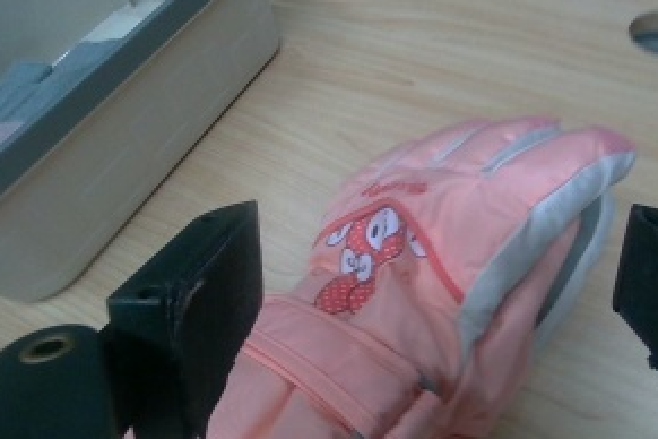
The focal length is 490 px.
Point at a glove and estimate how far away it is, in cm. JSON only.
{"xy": [421, 281], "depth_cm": 15.2}
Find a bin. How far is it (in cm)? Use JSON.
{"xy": [105, 168], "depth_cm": 26.1}
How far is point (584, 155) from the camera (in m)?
0.172
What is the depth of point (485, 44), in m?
0.342
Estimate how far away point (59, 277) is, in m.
0.261
